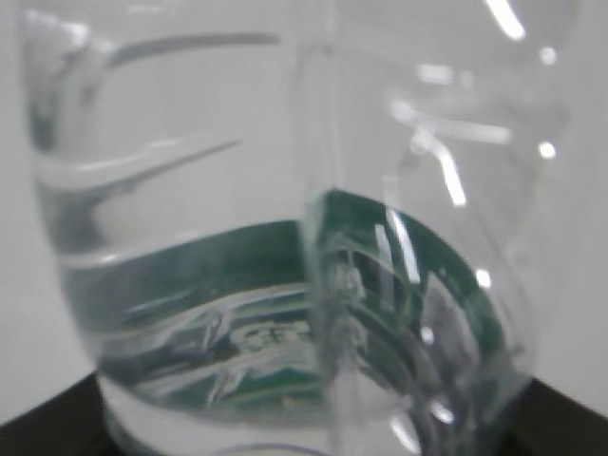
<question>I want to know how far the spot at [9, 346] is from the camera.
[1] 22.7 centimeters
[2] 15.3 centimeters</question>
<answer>1</answer>
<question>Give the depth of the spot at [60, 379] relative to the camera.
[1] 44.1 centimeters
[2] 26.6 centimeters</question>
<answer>2</answer>
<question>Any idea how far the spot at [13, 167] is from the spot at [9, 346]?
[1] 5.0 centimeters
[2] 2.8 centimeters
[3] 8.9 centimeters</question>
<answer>3</answer>
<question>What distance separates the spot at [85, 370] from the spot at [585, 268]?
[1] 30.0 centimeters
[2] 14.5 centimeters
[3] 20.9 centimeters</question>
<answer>1</answer>
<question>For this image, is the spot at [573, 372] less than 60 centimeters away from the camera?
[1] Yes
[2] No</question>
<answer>1</answer>
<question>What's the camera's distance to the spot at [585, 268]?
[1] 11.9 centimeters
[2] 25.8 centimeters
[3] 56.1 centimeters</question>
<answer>2</answer>
